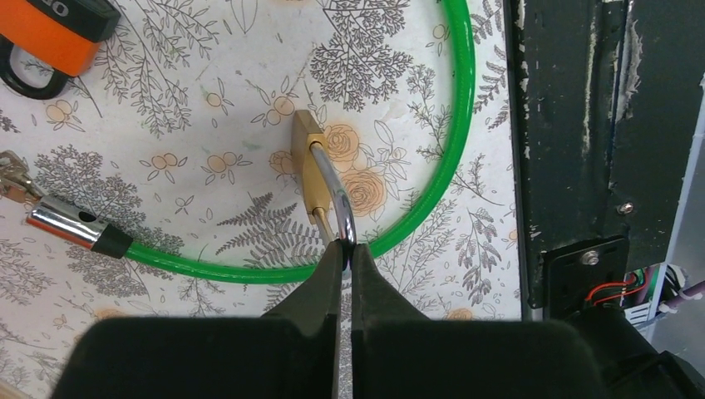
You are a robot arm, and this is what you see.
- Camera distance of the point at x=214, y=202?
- Roughly 25.2cm
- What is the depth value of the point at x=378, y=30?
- Roughly 20.3cm
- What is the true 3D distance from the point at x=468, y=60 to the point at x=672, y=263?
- Roughly 29.3cm
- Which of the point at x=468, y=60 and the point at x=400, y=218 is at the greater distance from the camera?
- The point at x=400, y=218
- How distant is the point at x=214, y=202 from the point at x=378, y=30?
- Roughly 15.8cm
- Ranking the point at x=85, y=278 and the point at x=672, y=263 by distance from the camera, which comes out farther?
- The point at x=672, y=263
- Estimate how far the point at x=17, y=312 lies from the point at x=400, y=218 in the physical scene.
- Roughly 31.8cm
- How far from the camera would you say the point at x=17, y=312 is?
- Roughly 28.8cm
